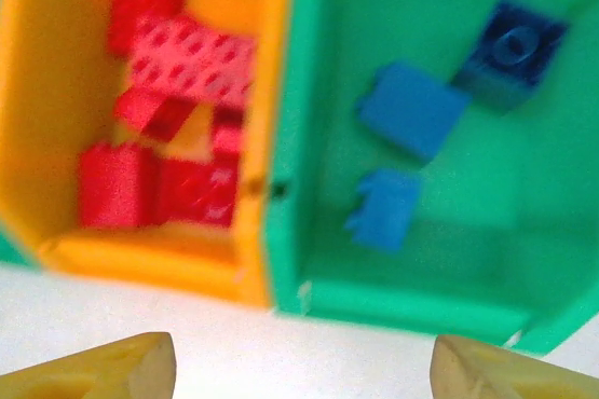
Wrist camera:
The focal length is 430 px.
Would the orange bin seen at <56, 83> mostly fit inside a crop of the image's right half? no
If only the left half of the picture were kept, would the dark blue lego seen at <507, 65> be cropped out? yes
